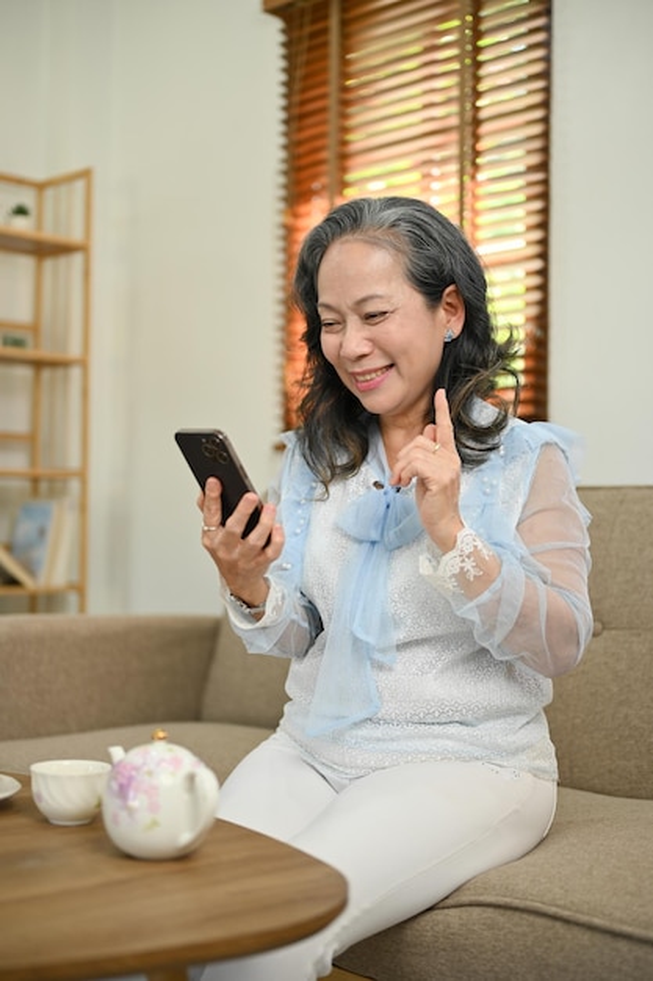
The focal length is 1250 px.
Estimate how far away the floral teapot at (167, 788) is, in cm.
108.7
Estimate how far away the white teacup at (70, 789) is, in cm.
123.6
